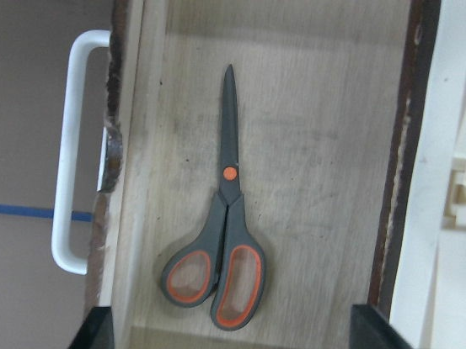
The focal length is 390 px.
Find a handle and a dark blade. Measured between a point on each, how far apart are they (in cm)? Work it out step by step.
Handle: at (240, 288), depth ~ 28.7 cm
Dark blade: at (231, 191), depth ~ 28.0 cm
Difference in the image plane ~ 7.2 cm
Depth difference = 28.7 - 28.0 = 0.7 cm
Total distance = sqrt(difference in the image plane**2 + depth difference**2) = sqrt(7.2**2 + 0.7**2) = 7.2 cm
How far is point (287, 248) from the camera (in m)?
0.29
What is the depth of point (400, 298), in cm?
20.5
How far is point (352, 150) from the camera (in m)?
0.28
